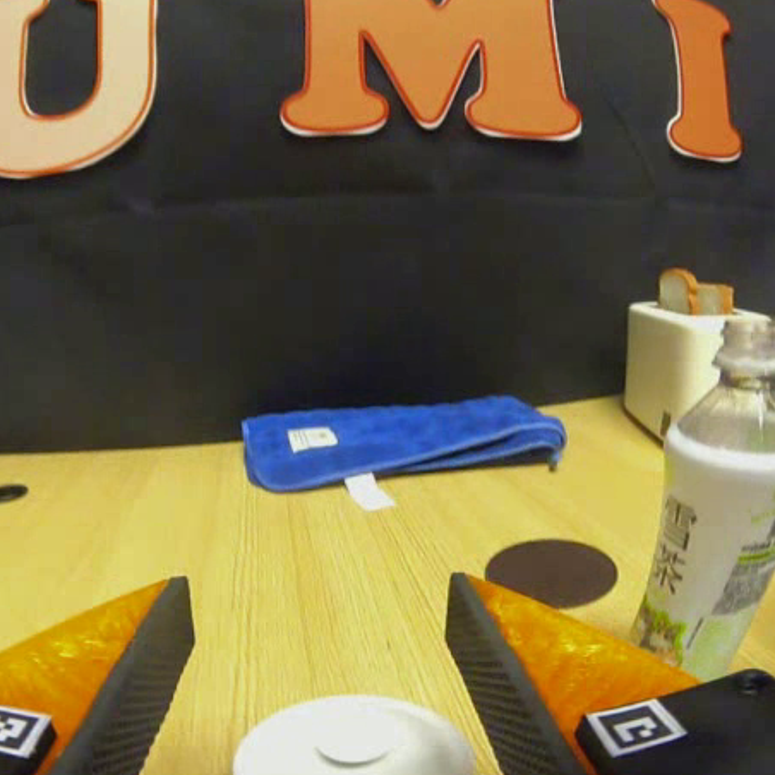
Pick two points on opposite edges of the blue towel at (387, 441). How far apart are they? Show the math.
True size ≈ 36.0 cm
Edges: (245, 456), (559, 423)
Apparent size = √((559 - 245)² + (456 - 423)²) = 316 px
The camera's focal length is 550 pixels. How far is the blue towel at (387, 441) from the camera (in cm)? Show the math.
Depth = focal length · true size / apparent size = 550 · 36.0 / 316 = 62.7 cm
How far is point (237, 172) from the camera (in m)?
0.584
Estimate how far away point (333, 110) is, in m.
0.557
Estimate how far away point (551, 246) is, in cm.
61.0
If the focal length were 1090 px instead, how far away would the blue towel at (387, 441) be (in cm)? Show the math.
Depth = focal length · true size / apparent size = 1090 · 36.0 / 316 = 124.2 cm
